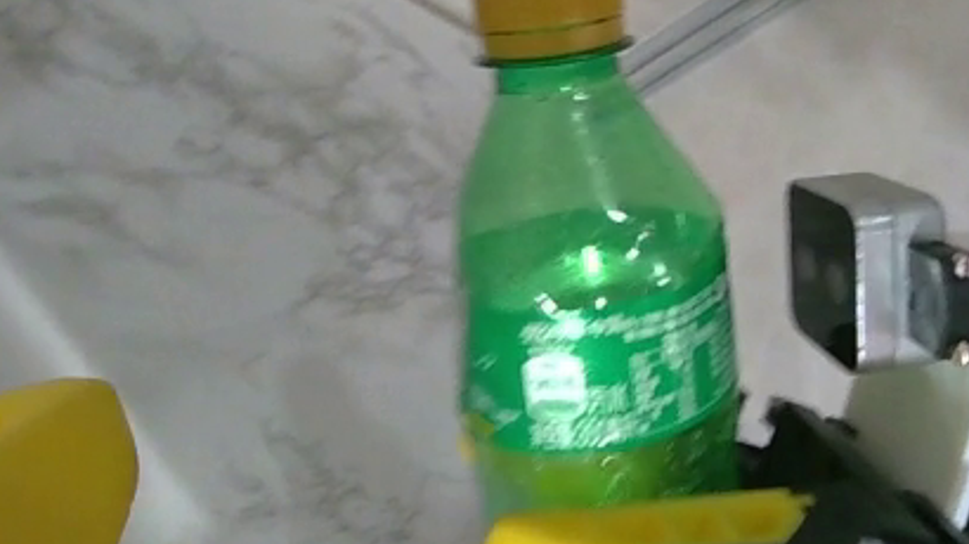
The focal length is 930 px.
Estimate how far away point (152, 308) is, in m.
0.365
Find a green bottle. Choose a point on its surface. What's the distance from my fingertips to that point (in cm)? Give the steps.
Where the fingertips would meet: at (594, 433), depth ≈ 9.5 cm
Green bottle: at (594, 294), depth ≈ 17.6 cm
Forward = object depth - fingertip depth = 17.6 - 9.5 = 8.1 cm
Right of the fingertips ≈ 0.1 cm
Down from the fingertips ≈ -0.1 cm
Straight-line distance = √(forward² + right² + down²) = √(8.1² + 0.1² + (-0.1)²) = 8.1 cm
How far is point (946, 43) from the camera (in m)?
0.745
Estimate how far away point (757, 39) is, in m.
0.843
